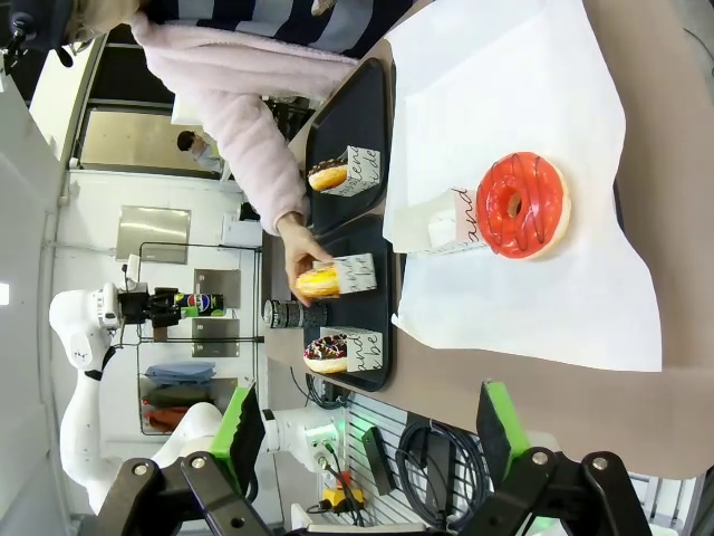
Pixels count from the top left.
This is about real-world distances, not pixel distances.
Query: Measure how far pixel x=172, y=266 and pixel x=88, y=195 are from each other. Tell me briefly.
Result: Just about 109 cm.
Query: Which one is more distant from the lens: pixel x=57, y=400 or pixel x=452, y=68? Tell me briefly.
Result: It would be pixel x=57, y=400.
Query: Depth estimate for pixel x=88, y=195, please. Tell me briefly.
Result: I'd say 320 cm.
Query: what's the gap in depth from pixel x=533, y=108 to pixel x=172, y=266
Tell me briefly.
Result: Pixel x=172, y=266 sits 314 cm further back.
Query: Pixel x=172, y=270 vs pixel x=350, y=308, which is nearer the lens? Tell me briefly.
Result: Pixel x=350, y=308 is closer to the camera.
